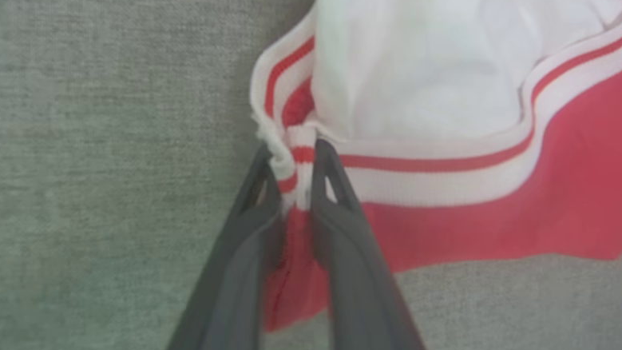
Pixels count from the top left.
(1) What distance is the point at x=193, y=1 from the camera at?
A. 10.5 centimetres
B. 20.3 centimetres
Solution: A. 10.5 centimetres
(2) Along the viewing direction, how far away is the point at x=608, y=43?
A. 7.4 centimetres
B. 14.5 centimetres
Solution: B. 14.5 centimetres
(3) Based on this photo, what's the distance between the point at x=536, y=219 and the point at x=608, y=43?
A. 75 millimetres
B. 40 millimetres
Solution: A. 75 millimetres
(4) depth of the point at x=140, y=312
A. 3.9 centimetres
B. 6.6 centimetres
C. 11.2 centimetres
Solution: C. 11.2 centimetres
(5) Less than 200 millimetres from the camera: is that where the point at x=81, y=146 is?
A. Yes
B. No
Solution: A. Yes
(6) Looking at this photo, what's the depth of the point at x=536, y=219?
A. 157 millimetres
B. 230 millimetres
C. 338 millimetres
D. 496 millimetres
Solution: A. 157 millimetres
